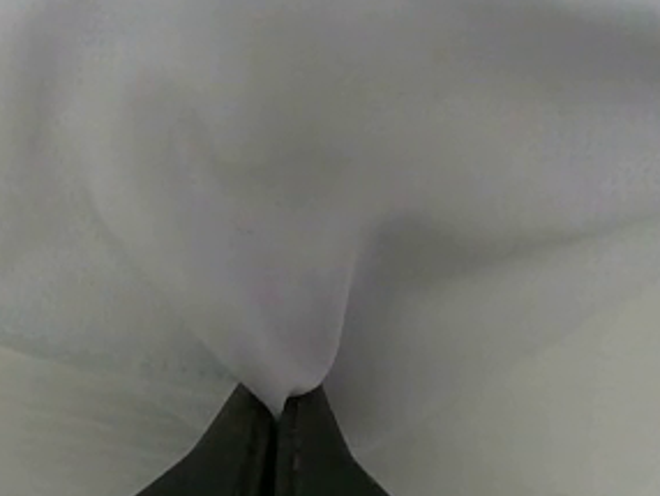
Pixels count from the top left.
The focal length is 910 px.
Input: Camera-to-point at column 398, row 446 range? A rough figure will do.
Output: Approximately 6 inches.
Input: Is distance camera to the point at column 109, row 464 smaller than 3 inches?
Output: No
Input: Give me the depth of the point at column 248, row 358. A rough figure will do.
Output: Looks like 6 inches.
Input: Find the depth of the point at column 552, row 492. A rough figure will do.
Output: The depth is 6 inches.
Input: Tell me the distance between the camera and the point at column 213, row 402. A rough figure will do.
Output: That's 6 inches.
